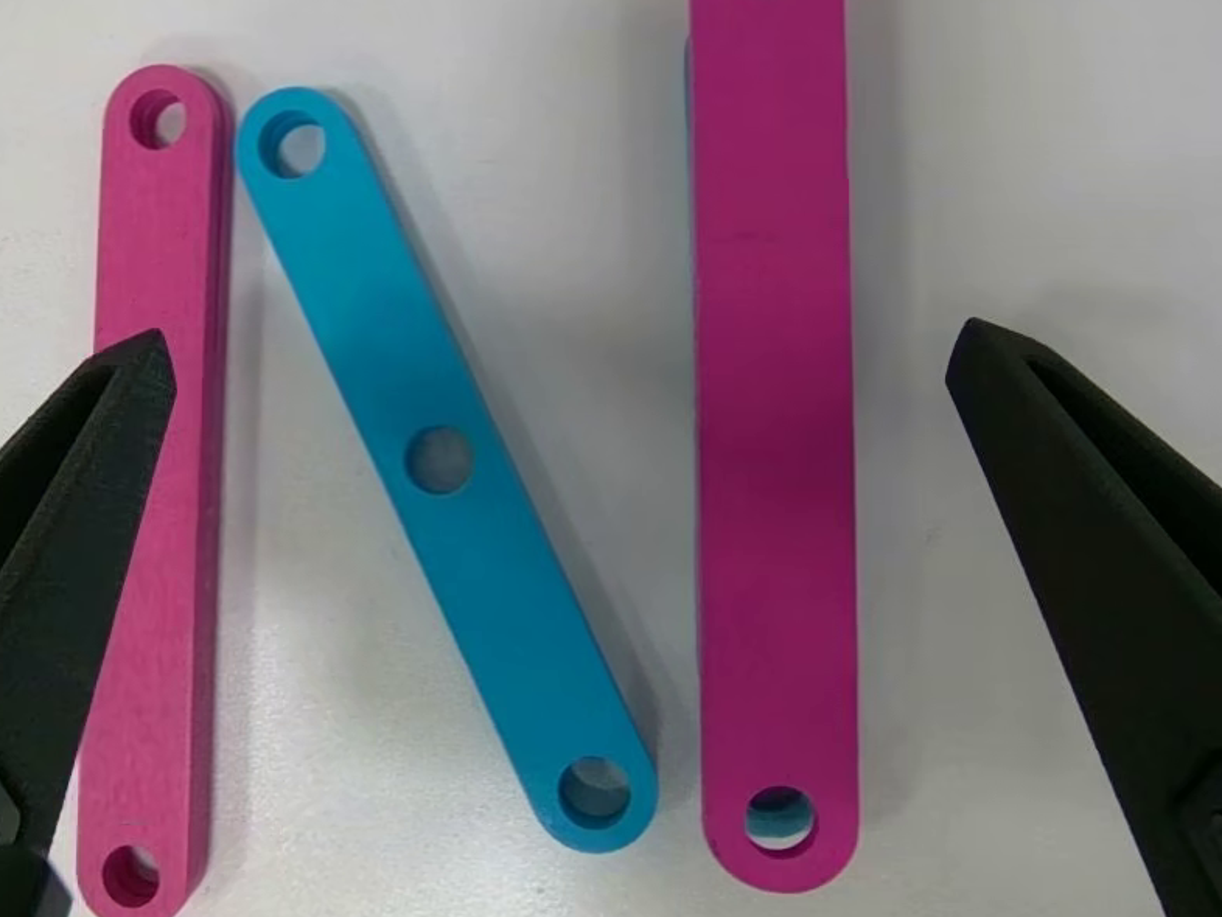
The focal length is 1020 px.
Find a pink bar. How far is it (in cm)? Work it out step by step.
Pixel: (768, 100)
Opposite edges: (696, 393), (850, 390)
Apparent span = sqrt((850 - 696)**2 + (393 - 390)**2) = 154 px
Actual span ~ 1.9 cm
Distance from the camera = focal length * actual span / apparent span = 1020 * 1.9 / 154 = 12.6 cm
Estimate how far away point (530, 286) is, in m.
0.148
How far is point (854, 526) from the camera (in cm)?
12.9
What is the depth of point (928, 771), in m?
0.137
